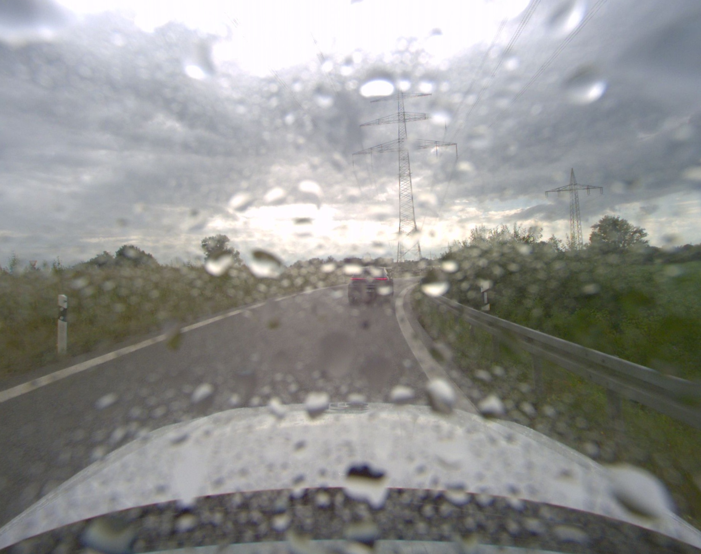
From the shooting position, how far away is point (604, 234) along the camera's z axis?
12422 mm

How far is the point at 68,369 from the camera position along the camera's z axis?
521 cm

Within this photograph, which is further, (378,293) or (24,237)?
(24,237)

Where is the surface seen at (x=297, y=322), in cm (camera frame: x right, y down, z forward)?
(-150, 121, 1003)

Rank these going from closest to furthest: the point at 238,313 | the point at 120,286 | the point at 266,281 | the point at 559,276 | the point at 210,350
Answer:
the point at 210,350
the point at 238,313
the point at 559,276
the point at 120,286
the point at 266,281

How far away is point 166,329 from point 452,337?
21.3 feet

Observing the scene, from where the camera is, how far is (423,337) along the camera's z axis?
319 inches

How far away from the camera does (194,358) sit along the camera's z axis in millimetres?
6165

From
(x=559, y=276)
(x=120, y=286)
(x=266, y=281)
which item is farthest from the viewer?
(x=266, y=281)

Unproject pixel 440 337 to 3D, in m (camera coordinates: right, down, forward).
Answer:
(1.88, 1.26, 8.05)

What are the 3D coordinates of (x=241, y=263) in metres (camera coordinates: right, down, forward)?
(-9.59, -1.19, 31.58)

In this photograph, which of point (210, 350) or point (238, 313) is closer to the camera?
point (210, 350)

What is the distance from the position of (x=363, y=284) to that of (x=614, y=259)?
28.0 ft

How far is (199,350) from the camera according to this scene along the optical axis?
6.57 metres

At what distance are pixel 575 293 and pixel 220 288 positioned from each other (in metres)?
16.8

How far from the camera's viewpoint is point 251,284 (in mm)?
25519

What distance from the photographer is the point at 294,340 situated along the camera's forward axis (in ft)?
25.0

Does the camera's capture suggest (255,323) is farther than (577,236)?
No

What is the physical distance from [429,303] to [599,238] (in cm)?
608

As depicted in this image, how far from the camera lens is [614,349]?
7.71 metres

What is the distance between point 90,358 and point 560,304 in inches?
526

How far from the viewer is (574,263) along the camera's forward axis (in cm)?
1342

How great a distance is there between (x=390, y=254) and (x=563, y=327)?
6.29 m
